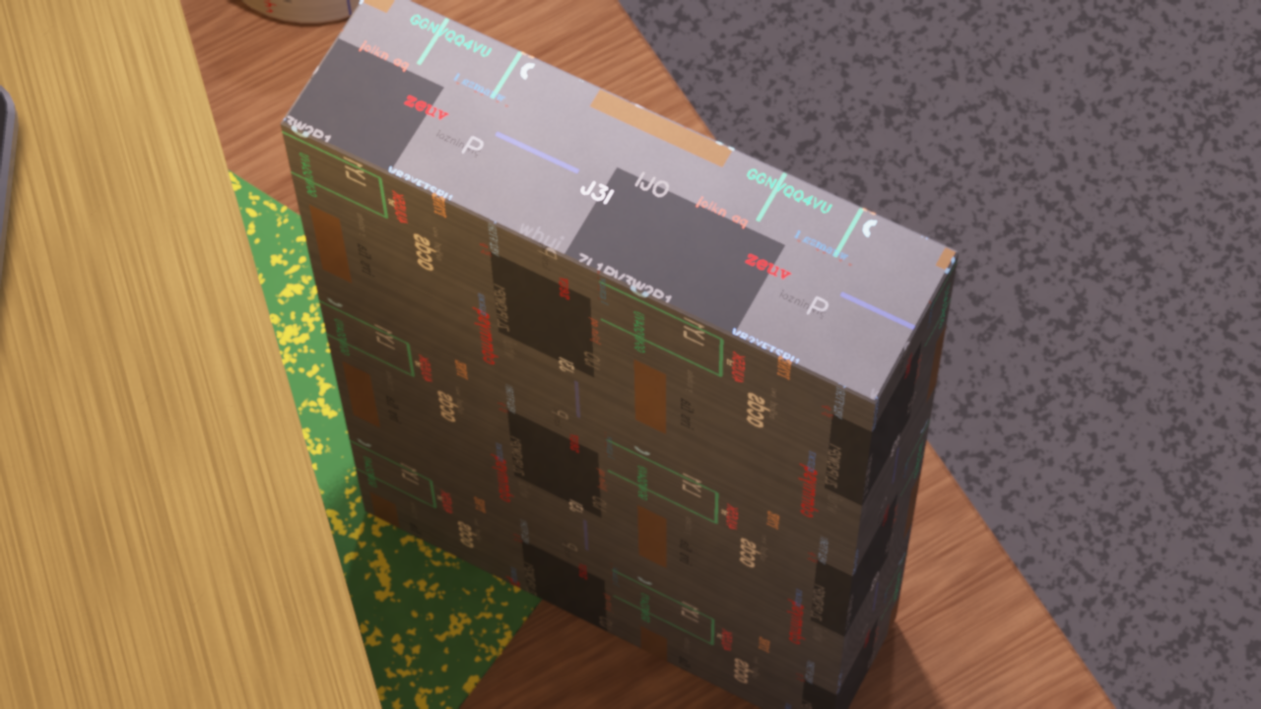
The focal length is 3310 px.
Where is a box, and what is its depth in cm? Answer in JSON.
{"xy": [618, 354], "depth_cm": 98.1}
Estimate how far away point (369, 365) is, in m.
1.093
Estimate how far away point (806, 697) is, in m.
1.156
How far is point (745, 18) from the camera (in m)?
2.036
